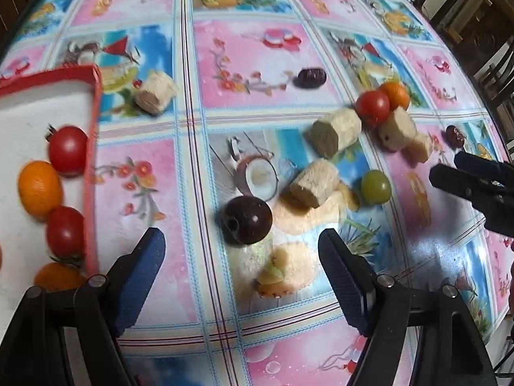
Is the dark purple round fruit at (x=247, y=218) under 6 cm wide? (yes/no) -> Yes
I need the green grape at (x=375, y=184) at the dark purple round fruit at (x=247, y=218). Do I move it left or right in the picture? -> Left
